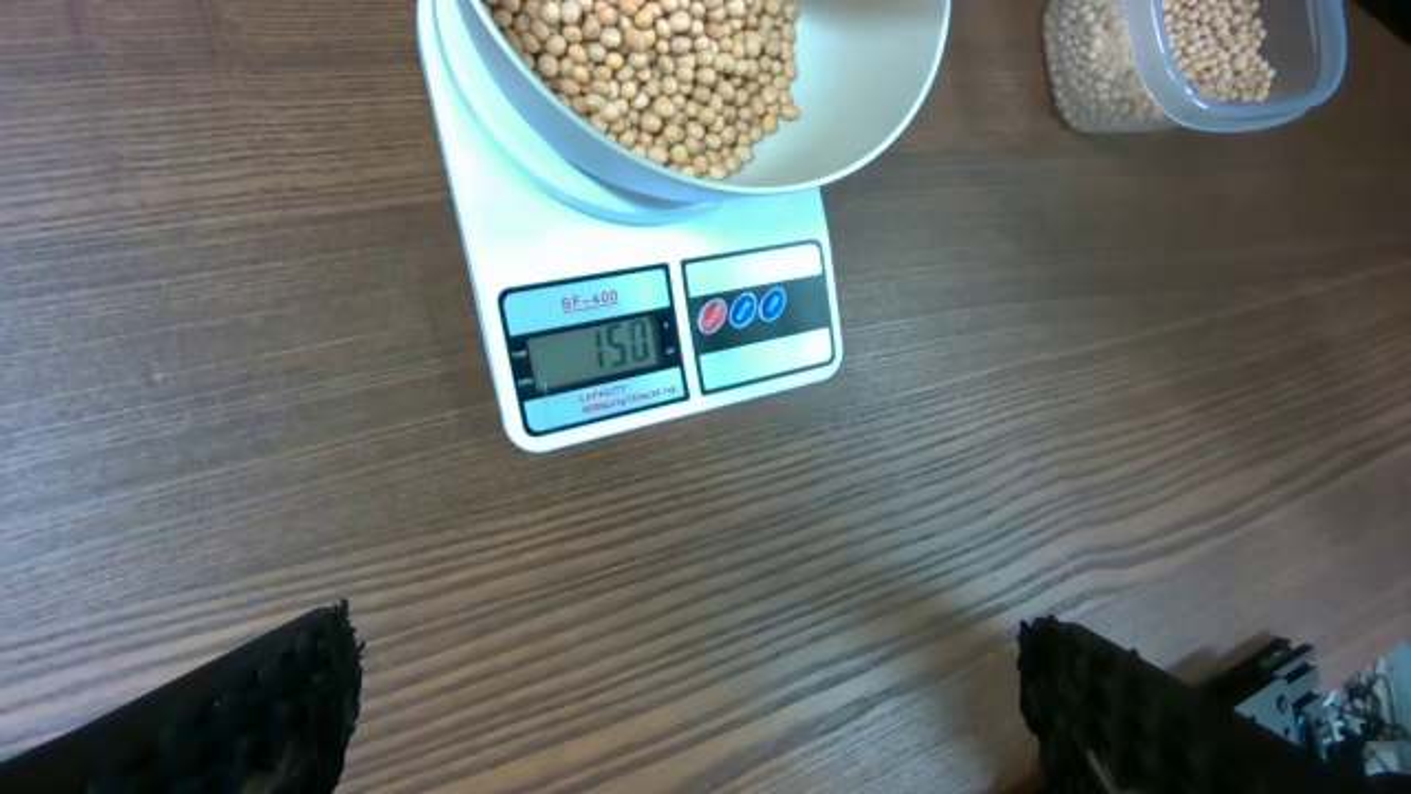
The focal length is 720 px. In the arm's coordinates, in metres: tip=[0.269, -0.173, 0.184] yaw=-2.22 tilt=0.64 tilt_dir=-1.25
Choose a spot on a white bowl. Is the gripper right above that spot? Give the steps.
White bowl: pixel (869, 45)
Where the gripper would land: (507, 509)
Gap right in the image ≈ 0.114 m
Gap up in the image ≈ 0.173 m
Image right, in the arm's axes = (cos(yaw), sin(yaw)) = (cos(-2.22), sin(-2.22)) = (-0.605, -0.797)
Image up, in the arm's axes = (-sin(yaw), cos(yaw)) = (0.797, -0.605)
Move = gap right × image right + gap up × image up = 0.114 × (-0.605, -0.797) + 0.173 × (0.797, -0.605) = (0.069, -0.196) m
New position = tip + move = (0.269, -0.173) + (0.069, -0.196) = (0.338, -0.369) m
Length of the move = √(0.069² + (-0.196)²) = 0.208 m
Lined up (within 0.02 m)? 0.208 ≥ 0.02, so no
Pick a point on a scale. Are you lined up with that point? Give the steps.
Scale: pixel (658, 301)
Where the gripper would land: (507, 509)
Gap right in the image ≈ 0.052 m
Gap up in the image ≈ 0.082 m
Image right, in the arm's axes = (cos(yaw), sin(yaw)) = (cos(-2.22), sin(-2.22)) = (-0.605, -0.797)
Image up, in the arm's axes = (-sin(yaw), cos(yaw)) = (0.797, -0.605)
Move = gap right × image right + gap up × image up = 0.052 × (-0.605, -0.797) + 0.082 × (0.797, -0.605) = (0.034, -0.091) m
New position = tip + move = (0.269, -0.173) + (0.034, -0.091) = (0.303, -0.264) m
Length of the move = √(0.034² + (-0.091)²) = 0.097 m
Lined up (within 0.02 m)? 0.097 ≥ 0.02, so no
